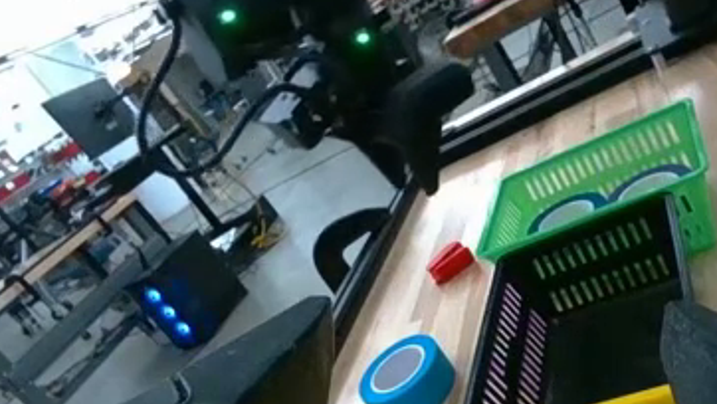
Input: If you measured straight from the green bin at (591, 187) to the blue tape roll at (407, 381) with a ruler, what would you get? A rough figure will do.
Output: roughly 0.20 meters
Input: I want to know how far the point at (14, 173) is from the black bin at (571, 292). A rough figure will do.
Output: roughly 4.22 meters
Input: Is the black bin at (571, 292) more in the foreground than the green bin at (591, 187)? (Y/N)
Output: Y
Input: The blue tape roll at (407, 381) is how far from the camera? A rough figure will do.
Output: roughly 0.40 meters
Input: Check which of the point at (329, 282) and the point at (72, 163) is farther from the camera.
Output: the point at (72, 163)
